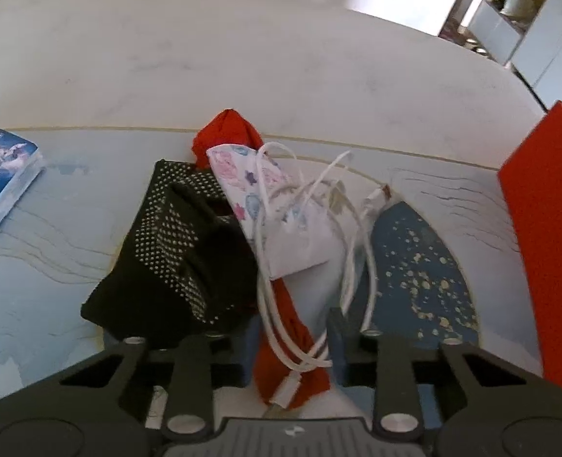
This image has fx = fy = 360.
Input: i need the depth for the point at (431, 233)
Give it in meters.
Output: 0.265
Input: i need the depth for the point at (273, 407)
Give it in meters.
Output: 0.177
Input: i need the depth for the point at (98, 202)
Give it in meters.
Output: 0.223
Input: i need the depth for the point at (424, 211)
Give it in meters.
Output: 0.276
